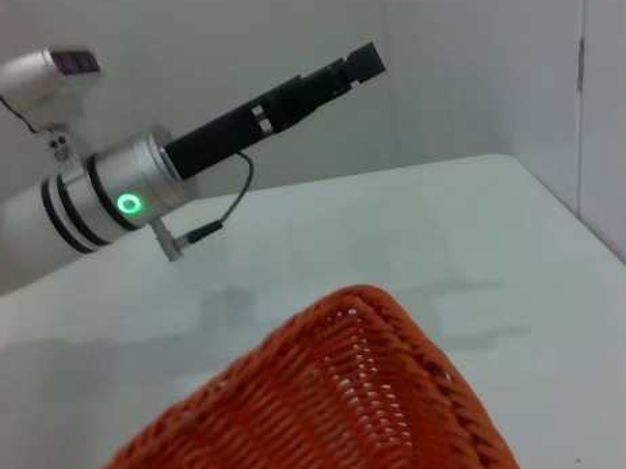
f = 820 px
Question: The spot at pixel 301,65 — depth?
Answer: I'd estimate 131.5 cm.

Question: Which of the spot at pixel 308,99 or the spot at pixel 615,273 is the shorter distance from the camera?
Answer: The spot at pixel 308,99 is closer to the camera.

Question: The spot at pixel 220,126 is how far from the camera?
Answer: Roughly 50.1 cm.

